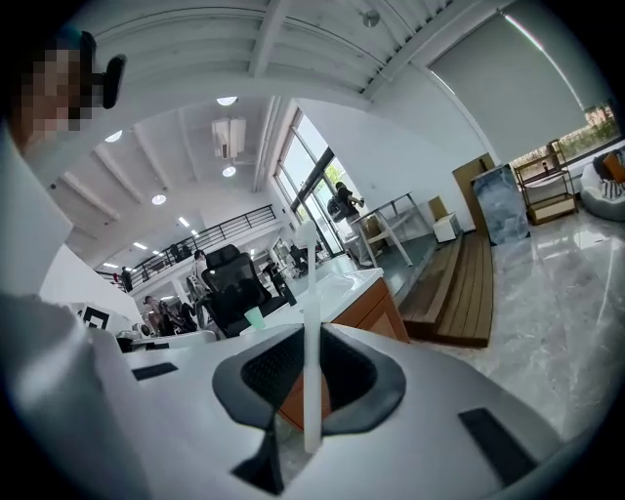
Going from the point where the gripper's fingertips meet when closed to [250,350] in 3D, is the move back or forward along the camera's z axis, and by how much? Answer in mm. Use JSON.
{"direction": "back", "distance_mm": 43}

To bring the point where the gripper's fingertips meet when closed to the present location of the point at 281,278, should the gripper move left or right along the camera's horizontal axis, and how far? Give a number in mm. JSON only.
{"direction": "left", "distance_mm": 150}

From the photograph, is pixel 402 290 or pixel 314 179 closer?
pixel 402 290

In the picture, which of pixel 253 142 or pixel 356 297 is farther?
pixel 253 142

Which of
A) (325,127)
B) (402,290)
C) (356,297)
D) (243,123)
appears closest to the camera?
(356,297)

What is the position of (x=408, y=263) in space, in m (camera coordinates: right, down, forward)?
(1.062, 0.133, 1.474)

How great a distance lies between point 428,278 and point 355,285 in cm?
114.3

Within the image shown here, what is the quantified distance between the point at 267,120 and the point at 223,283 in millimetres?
4665

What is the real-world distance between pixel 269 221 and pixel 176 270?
13.684 feet

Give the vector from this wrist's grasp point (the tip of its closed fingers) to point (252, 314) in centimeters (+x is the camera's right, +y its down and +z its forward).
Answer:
(-25.4, 22.3, 47.8)

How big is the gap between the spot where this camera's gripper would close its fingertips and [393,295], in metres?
1.30

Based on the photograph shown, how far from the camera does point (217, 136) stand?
11.225 ft

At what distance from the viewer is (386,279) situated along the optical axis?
1.52 m

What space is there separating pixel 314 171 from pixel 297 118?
70.28 inches

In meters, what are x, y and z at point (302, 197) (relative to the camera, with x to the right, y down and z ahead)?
(-0.381, -1.904, 5.083)

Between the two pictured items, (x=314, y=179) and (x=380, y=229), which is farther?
(x=314, y=179)

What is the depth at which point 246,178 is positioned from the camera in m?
5.96

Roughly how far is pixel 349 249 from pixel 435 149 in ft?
7.44

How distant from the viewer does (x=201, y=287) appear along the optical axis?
5.056ft

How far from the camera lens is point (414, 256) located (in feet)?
5.43

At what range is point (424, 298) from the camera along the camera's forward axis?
996 mm

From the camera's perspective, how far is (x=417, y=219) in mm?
2090

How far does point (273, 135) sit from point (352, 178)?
3.25 metres

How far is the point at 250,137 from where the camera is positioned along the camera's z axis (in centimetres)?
417.7

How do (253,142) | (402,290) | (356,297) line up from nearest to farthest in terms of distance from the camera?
(356,297)
(402,290)
(253,142)

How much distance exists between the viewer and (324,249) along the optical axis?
5181mm

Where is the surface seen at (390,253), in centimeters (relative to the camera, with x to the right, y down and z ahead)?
(129.0, 3.8, 231.0)
